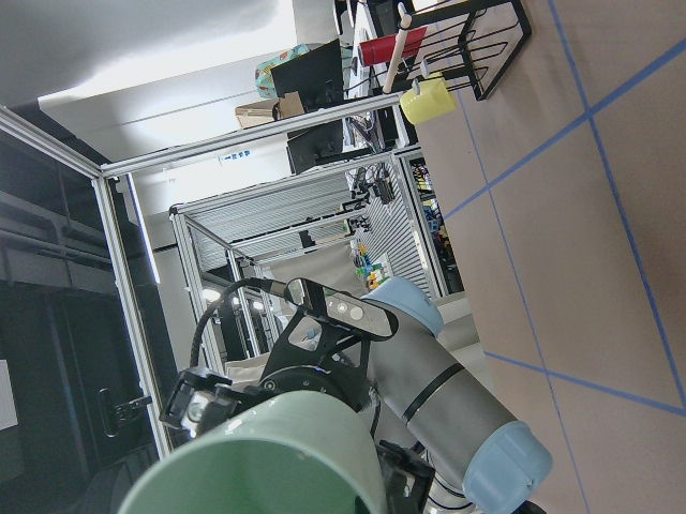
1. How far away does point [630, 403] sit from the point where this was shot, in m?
0.736 m
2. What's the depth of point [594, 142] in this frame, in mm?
650 mm
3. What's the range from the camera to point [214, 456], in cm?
18.5 cm
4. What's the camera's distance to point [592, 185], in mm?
682 mm
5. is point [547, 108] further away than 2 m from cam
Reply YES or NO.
NO
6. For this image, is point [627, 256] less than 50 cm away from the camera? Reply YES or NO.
NO
